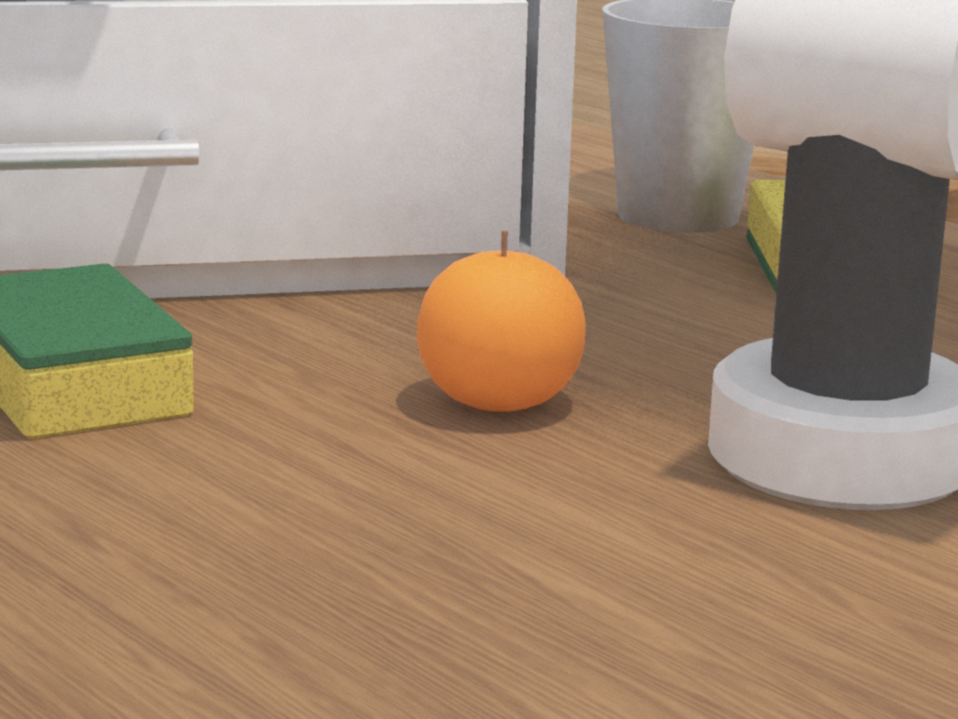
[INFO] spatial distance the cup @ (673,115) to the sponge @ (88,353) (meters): 0.385
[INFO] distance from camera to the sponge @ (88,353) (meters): 0.776
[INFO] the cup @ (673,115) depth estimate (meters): 1.049
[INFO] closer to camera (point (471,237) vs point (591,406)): point (591,406)
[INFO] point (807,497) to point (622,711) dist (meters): 0.169
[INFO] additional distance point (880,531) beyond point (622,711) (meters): 0.126
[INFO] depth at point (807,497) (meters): 0.736
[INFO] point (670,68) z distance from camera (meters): 1.038
